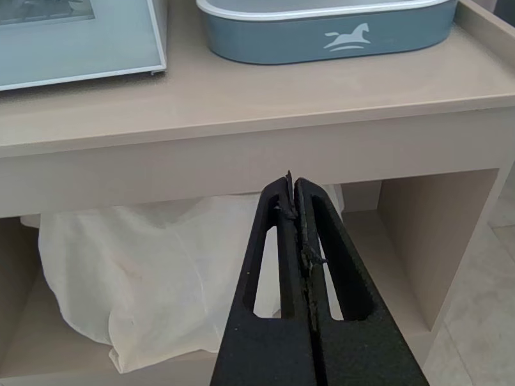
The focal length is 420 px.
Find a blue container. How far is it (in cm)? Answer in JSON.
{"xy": [275, 23], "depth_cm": 47.4}
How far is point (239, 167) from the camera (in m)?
0.465
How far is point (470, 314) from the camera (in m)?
1.217
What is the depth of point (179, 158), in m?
0.448
